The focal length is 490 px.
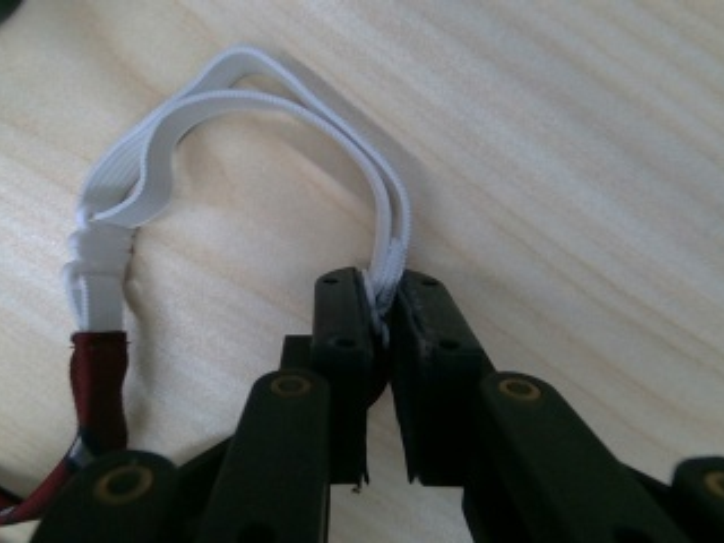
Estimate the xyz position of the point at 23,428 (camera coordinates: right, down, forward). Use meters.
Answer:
(-0.084, 0.039, 0.116)

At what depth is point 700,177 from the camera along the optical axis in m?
0.12

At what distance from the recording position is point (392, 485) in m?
0.12

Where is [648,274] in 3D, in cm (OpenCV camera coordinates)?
(6.6, 0.1, 11.8)

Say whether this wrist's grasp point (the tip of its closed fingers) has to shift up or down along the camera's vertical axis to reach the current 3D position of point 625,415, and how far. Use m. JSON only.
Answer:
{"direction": "down", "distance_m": 0.028}

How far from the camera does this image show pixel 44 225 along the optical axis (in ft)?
0.36

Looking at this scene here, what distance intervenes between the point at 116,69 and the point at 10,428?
0.09 m

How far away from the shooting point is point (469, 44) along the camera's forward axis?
109 mm

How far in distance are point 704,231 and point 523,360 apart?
0.05 m

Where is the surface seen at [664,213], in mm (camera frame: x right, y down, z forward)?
(68, -13, 116)

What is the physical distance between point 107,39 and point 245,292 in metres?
0.07

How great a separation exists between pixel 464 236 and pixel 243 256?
5.1 cm

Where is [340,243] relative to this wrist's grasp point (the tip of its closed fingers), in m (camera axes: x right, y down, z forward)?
(-0.005, -0.013, 0.001)

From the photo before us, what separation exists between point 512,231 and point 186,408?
8.8 cm

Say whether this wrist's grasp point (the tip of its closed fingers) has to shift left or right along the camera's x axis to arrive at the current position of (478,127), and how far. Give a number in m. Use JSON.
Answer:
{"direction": "right", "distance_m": 0.026}

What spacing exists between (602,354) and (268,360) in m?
0.08

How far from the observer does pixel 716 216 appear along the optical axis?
117 millimetres

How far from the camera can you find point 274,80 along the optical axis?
10.9 centimetres

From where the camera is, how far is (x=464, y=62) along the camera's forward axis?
11.0cm

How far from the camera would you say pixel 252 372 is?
117 millimetres

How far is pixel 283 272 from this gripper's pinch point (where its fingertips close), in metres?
0.02

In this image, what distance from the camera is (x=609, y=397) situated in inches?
4.77
